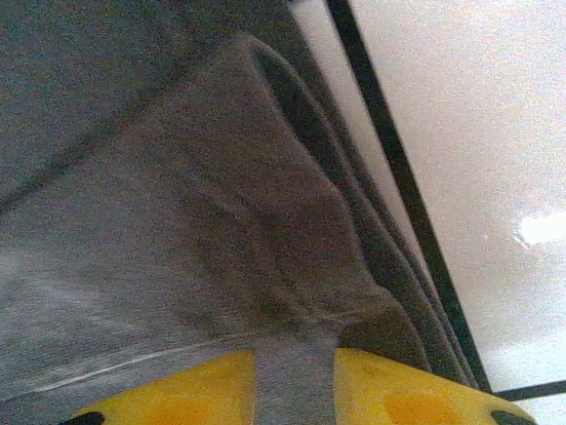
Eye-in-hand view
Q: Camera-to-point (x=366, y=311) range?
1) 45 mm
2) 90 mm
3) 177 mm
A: 2)
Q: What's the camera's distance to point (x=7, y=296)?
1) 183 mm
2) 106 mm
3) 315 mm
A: 2)
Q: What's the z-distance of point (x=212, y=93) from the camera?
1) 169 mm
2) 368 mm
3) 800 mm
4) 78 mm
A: 4)
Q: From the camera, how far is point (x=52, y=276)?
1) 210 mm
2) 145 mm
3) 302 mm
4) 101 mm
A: 4)
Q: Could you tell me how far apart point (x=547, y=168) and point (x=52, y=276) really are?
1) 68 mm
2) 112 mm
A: 2)
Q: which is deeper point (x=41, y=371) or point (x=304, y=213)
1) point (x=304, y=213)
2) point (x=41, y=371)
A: 2)
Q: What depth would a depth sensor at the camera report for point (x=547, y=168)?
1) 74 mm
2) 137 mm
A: 1)
